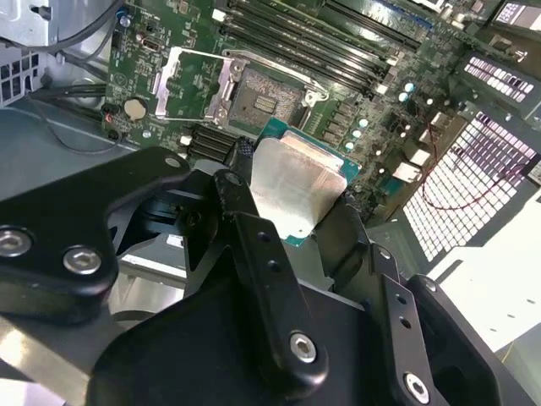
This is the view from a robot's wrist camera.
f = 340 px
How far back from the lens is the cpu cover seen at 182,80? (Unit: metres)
0.30

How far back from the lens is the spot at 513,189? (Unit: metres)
0.22

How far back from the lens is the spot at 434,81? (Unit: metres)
0.30

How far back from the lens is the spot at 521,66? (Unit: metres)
0.21

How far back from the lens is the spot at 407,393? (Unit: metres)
0.06

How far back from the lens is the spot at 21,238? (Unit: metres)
0.06

